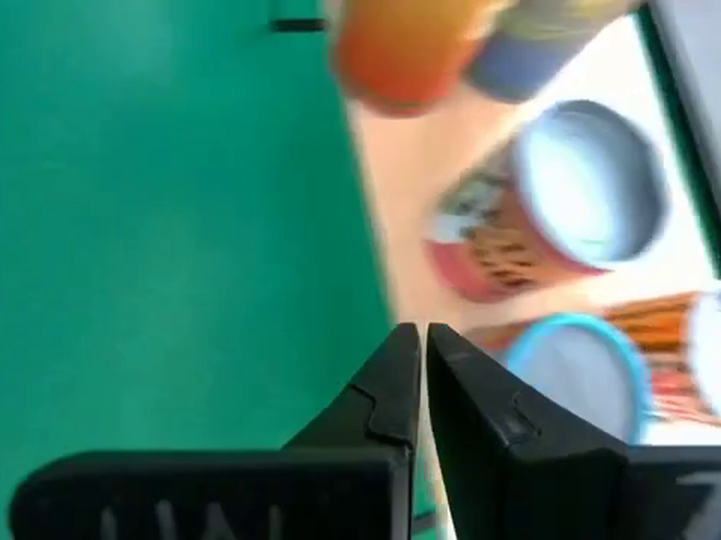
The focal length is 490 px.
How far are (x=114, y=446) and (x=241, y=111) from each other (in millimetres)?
252

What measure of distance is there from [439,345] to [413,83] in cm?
16.1

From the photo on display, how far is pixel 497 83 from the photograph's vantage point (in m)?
0.256

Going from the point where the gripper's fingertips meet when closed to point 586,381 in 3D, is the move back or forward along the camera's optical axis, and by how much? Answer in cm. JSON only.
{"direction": "forward", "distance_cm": 7.0}

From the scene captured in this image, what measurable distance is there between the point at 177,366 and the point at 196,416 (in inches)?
1.38

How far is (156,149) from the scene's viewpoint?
361mm

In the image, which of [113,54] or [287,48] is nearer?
[113,54]

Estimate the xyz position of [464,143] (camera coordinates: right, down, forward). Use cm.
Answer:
(5.5, -6.7, 25.4)

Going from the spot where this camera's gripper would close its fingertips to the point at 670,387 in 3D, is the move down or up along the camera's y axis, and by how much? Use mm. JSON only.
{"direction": "down", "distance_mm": 31}

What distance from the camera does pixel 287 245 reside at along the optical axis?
370 mm

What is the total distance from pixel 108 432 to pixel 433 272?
0.771ft

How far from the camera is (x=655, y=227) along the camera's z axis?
166mm

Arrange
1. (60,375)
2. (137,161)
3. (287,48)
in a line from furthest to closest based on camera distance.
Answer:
(287,48) > (137,161) > (60,375)

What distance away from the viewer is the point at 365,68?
0.716 ft

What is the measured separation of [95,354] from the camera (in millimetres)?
324

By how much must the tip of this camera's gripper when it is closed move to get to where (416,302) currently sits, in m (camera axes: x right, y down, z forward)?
(0.010, -0.003, 0.119)

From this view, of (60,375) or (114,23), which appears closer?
(60,375)

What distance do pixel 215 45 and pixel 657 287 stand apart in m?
0.360

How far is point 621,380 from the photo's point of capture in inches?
7.08

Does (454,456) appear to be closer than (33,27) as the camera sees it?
Yes

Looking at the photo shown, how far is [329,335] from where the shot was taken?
363 mm

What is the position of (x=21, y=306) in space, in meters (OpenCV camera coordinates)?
(-0.214, 0.023, 0.319)

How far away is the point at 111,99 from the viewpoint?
14.19 inches

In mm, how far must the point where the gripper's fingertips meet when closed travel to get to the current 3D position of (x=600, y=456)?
72

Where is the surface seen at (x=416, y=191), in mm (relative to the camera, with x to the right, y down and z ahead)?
(28, -39, 241)

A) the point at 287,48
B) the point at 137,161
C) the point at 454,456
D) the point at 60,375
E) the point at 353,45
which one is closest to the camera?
the point at 454,456

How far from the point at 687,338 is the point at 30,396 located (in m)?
0.362
